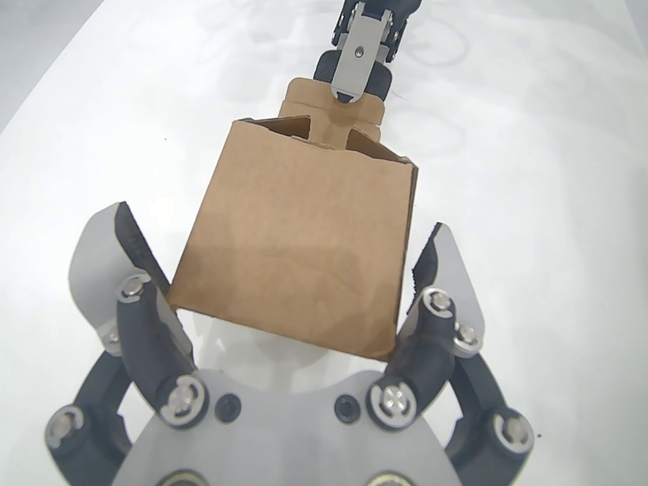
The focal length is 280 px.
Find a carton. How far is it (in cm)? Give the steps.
Pixel: (297, 249)
Edge pixels: (202, 201), (405, 255)
Size in the image = √((405 - 202)² + (255 - 201)²) = 210 px
True size ≈ 7.9 cm
Distance = focal length × true size / size in the image = 280 × 7.9 / 210 = 10.5 cm
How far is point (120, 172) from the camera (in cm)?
19.7
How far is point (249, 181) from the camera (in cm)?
11.0
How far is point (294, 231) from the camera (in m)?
0.103
